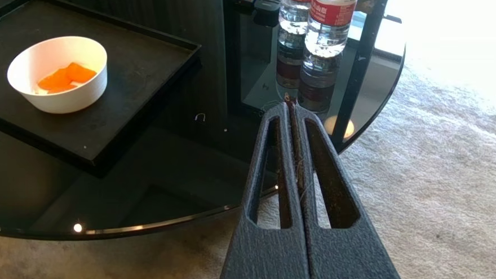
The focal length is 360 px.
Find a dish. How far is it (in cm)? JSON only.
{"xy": [57, 74], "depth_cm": 51.2}
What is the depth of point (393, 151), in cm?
101.0
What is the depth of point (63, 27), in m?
0.592
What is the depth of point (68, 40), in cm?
50.6
